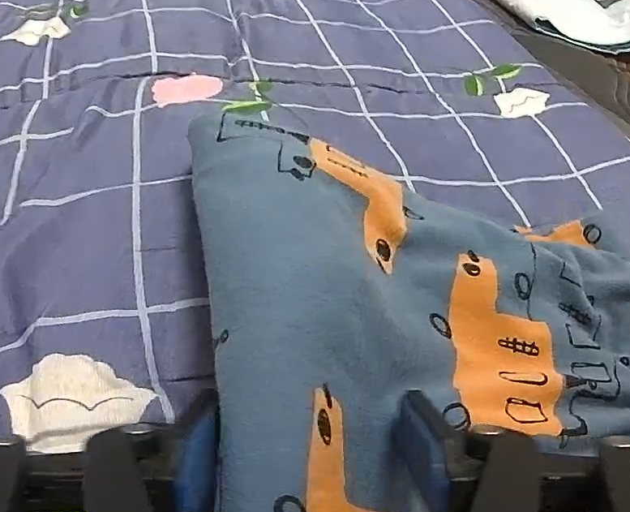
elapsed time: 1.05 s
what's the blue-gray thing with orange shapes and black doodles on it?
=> a folded piece of fabric
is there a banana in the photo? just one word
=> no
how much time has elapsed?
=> the elapsed time is 1.05 s.
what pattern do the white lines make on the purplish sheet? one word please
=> grid
What distance is there between pixel (430, 232) and the spot at pixel (386, 284) in m?
=> 0.034
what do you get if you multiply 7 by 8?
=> 7 times 8 is 56.
